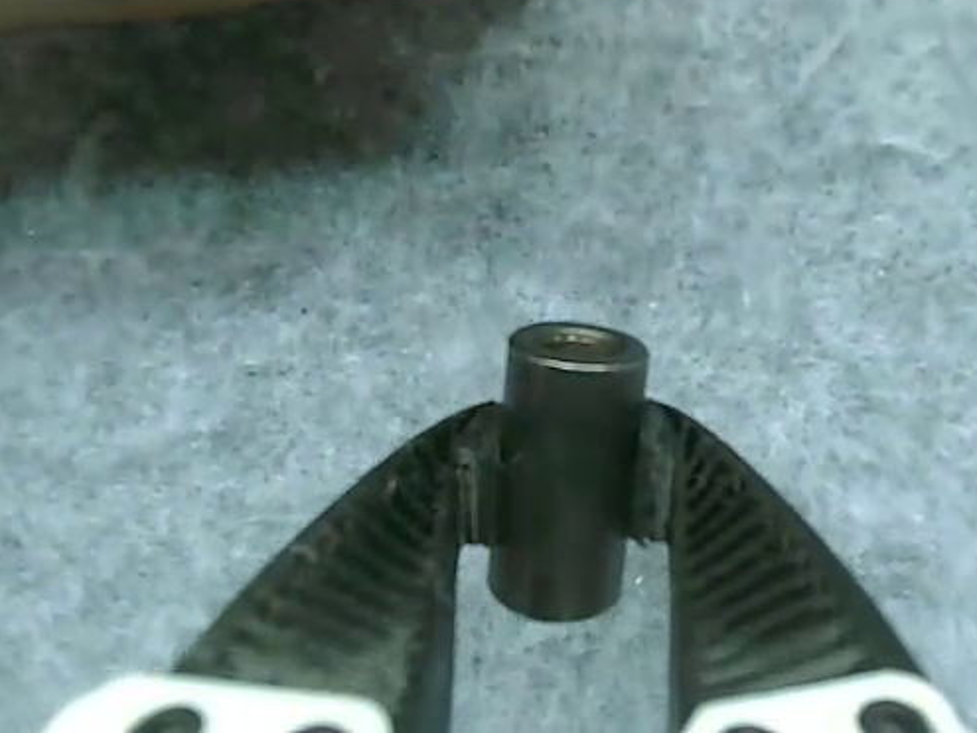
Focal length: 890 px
Find the depth of the short black cylindrical metal sleeve @ (577, 378). Use inches. No need to be exact.
about 4 inches

